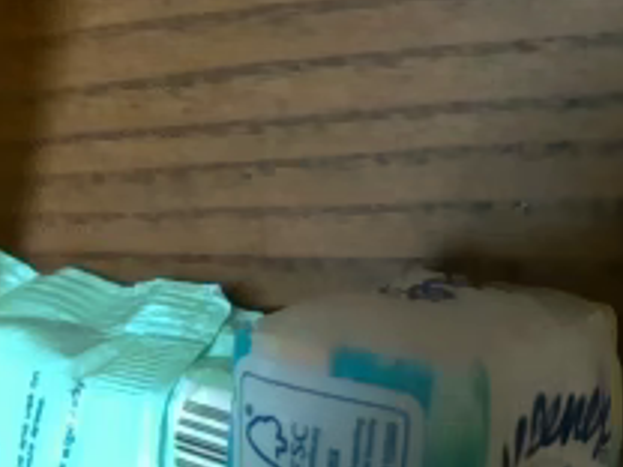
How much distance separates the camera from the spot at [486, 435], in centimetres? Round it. about 8 cm
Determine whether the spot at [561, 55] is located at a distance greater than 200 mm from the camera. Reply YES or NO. NO
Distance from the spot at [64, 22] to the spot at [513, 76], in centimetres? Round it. about 7 cm
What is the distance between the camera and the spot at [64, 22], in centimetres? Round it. about 15 cm
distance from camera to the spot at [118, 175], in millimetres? about 148 mm
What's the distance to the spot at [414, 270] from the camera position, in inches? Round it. about 5 in
